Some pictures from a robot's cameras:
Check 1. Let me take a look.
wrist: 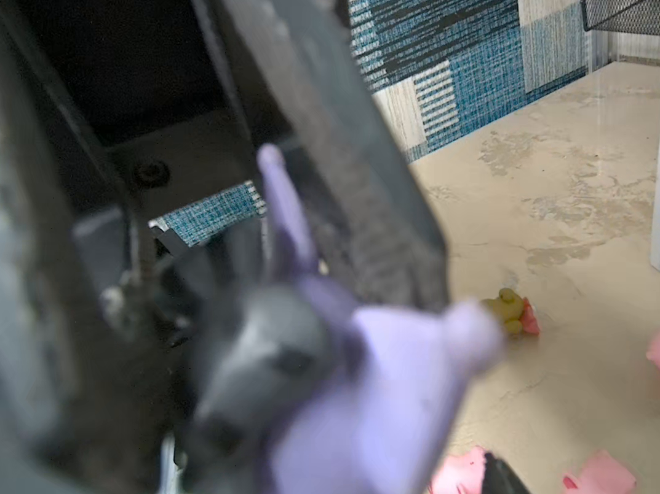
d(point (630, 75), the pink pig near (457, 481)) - 684 millimeters
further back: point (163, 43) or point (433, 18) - point (433, 18)
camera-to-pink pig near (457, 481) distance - 244 millimeters
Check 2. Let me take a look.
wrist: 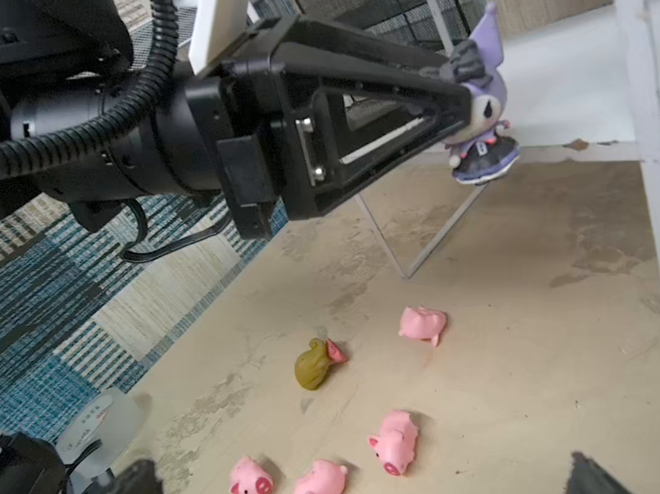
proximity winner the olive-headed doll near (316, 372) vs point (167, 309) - the olive-headed doll near (316, 372)
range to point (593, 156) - 212 millimeters
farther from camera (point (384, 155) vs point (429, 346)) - point (429, 346)
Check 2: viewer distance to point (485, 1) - 618 millimeters
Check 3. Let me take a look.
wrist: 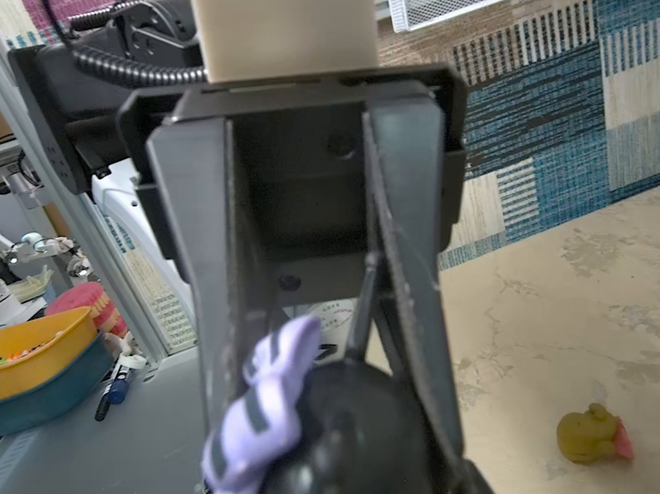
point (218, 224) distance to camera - 90 millimeters
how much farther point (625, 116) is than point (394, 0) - 133 millimeters
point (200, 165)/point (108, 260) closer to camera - point (200, 165)
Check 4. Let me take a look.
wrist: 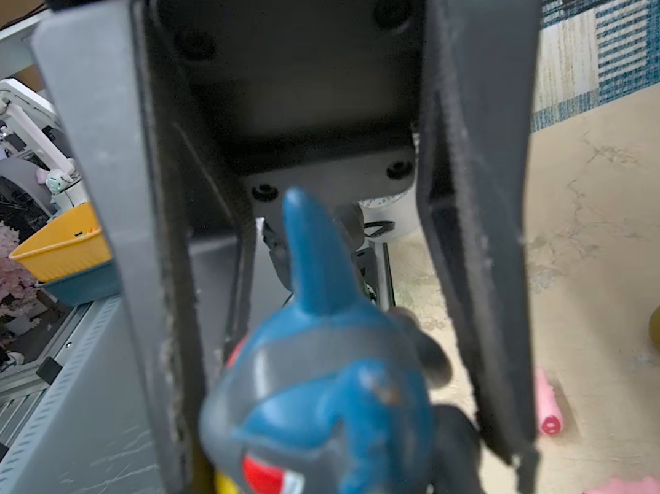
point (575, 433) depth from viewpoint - 269 millimeters
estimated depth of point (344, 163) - 115 millimeters
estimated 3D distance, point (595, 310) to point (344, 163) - 312 millimeters
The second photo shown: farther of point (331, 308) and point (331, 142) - point (331, 308)
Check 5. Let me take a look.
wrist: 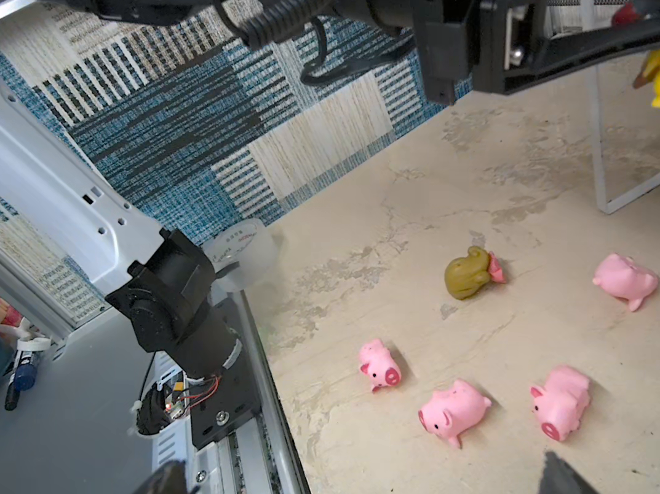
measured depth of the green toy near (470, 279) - 367 millimeters
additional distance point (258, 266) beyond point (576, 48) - 427 millimeters
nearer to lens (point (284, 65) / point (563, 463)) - point (563, 463)
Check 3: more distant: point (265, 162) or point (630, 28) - point (630, 28)
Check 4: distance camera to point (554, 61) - 595 millimeters
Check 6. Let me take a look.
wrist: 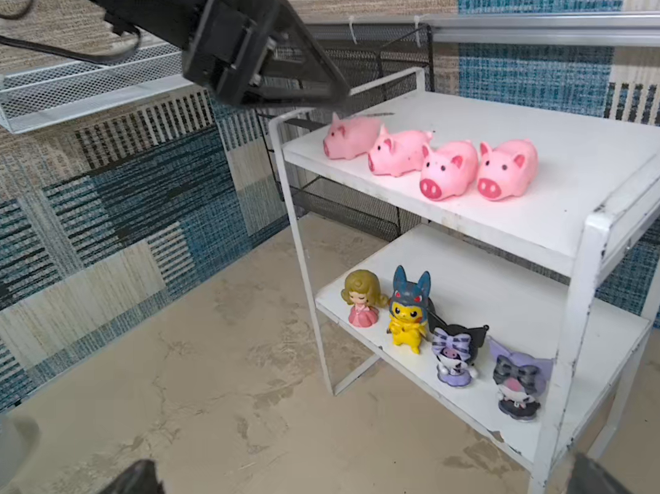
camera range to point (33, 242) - 700 millimeters
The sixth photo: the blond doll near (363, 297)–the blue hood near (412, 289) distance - 61 millimeters
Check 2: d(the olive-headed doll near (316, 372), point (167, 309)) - 466 millimeters
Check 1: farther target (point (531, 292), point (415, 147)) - point (415, 147)
